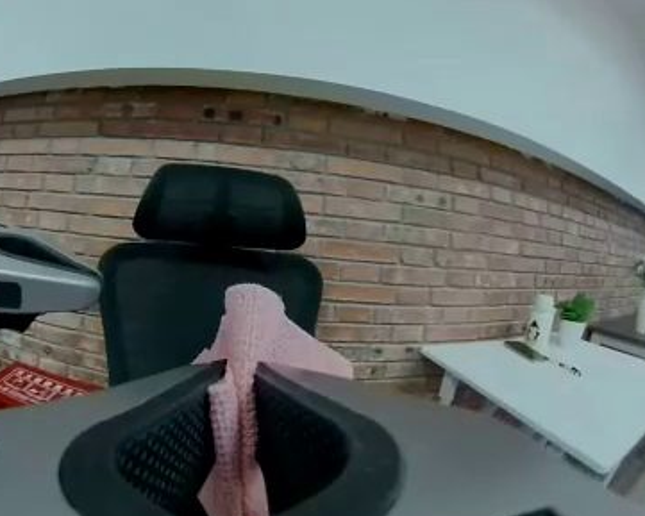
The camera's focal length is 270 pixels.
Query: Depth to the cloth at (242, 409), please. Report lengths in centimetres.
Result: roughly 9.9 cm
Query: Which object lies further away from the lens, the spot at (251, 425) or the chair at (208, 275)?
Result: the chair at (208, 275)
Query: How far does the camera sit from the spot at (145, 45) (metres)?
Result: roughly 0.483 m
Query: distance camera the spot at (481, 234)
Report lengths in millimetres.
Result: roughly 1009 mm
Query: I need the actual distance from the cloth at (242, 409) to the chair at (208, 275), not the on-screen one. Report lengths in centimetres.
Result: roughly 57.2 cm
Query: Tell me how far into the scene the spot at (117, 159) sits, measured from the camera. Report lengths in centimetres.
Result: roughly 60.9 cm
